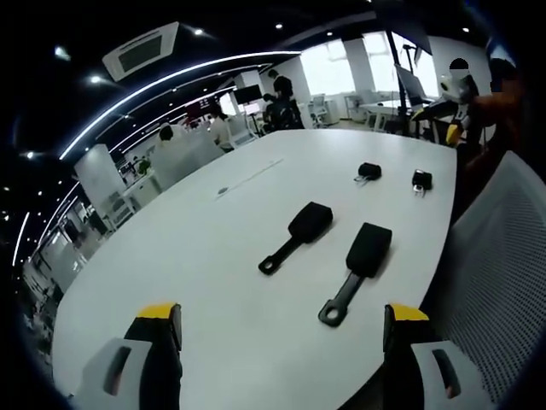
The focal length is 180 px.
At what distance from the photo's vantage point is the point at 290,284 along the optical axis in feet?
0.83

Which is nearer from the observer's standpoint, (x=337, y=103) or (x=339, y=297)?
(x=339, y=297)

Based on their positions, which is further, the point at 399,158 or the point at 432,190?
the point at 399,158

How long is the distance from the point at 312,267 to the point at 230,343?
6.55 inches

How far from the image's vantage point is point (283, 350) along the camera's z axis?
177 millimetres

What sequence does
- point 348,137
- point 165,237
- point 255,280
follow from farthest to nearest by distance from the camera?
point 348,137
point 165,237
point 255,280

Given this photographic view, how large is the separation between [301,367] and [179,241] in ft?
1.35

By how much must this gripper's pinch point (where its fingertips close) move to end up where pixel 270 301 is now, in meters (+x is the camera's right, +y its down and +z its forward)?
(-0.020, 0.062, 0.124)

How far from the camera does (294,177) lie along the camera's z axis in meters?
0.51

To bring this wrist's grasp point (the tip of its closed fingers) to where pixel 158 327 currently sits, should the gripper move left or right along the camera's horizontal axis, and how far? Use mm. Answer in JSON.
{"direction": "left", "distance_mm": 65}

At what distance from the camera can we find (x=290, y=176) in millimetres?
524

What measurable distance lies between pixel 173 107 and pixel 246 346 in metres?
6.84

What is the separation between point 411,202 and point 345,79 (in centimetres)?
460.1

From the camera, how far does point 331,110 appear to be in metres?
3.77

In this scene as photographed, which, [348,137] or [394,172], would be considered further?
[348,137]

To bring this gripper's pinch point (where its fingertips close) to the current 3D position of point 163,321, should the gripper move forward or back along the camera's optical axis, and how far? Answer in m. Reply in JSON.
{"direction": "back", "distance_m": 0.048}

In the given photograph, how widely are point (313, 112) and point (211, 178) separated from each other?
3831 millimetres

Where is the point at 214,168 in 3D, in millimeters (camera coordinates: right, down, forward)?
(-337, -242, 842)

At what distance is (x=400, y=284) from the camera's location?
0.643ft

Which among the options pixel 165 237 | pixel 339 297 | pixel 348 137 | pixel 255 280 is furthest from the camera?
pixel 348 137

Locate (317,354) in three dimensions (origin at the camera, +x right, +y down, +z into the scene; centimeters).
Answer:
(4.2, 16.1, 16.3)

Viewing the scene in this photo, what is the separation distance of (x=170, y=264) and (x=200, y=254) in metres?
0.09

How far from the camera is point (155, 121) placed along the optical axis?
4335 millimetres

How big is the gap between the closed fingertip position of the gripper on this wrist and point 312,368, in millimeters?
124

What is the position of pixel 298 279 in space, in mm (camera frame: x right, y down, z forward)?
(24, 93, 256)

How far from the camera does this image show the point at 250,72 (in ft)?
14.74

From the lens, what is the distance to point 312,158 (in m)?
0.59
